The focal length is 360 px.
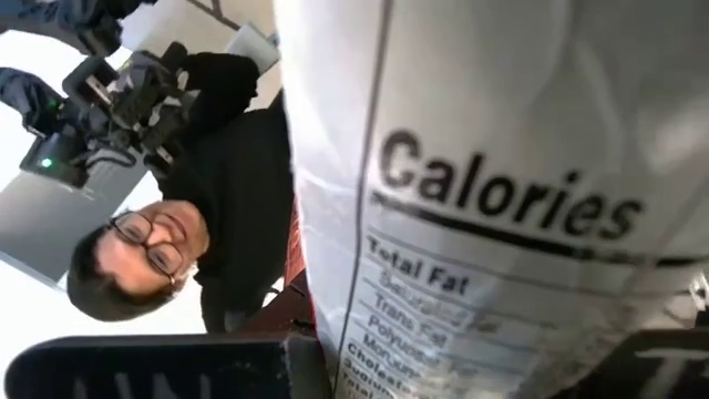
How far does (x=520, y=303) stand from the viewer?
0.049 metres

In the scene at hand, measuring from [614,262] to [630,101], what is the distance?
20 mm

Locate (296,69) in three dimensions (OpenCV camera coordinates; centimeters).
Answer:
(-0.7, -1.7, 4.8)

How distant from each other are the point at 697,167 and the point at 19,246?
7.172ft

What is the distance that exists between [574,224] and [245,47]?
89.9 centimetres

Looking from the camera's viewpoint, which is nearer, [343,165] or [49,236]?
[343,165]

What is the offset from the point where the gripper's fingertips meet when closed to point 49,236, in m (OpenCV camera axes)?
(-1.403, 0.167, 1.527)

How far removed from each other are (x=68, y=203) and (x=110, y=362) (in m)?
2.092

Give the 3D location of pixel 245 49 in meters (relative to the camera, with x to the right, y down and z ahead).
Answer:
(-0.247, -0.340, 0.829)

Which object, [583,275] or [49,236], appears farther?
[49,236]

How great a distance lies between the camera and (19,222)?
158.9 cm

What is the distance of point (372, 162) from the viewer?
0.046 m

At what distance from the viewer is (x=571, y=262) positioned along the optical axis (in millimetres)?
45

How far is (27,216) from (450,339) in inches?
84.24

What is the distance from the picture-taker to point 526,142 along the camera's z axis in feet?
0.131

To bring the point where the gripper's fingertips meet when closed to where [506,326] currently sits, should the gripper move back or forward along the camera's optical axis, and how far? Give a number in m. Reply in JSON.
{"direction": "back", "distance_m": 0.058}

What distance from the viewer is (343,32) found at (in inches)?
1.65

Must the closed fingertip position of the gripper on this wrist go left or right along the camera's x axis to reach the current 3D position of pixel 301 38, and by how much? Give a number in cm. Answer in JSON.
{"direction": "left", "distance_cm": 1.7}

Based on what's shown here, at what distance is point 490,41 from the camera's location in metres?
0.037

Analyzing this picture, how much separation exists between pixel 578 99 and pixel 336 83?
0.027 metres

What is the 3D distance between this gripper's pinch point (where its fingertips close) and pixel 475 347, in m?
0.057

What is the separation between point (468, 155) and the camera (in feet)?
0.137

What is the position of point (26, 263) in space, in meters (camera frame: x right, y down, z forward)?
(-1.461, 0.300, 1.595)

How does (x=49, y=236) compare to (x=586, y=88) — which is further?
(x=49, y=236)

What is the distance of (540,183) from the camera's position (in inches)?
1.63
